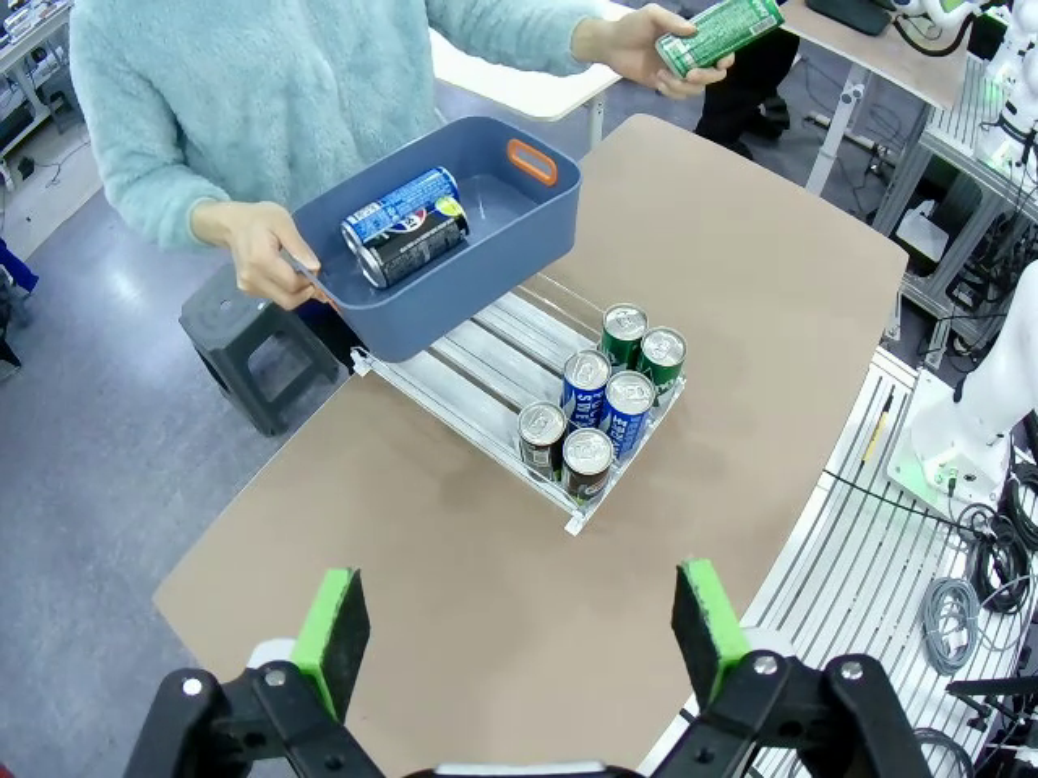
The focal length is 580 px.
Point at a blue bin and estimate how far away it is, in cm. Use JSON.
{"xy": [521, 187], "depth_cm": 69.4}
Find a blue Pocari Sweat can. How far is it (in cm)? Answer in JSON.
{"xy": [586, 373], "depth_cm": 61.6}
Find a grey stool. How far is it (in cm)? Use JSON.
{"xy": [224, 323], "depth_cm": 145.0}
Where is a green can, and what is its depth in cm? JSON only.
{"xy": [730, 25], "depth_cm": 48.3}
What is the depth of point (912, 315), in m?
1.88
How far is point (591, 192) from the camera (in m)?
0.94
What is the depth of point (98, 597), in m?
1.47
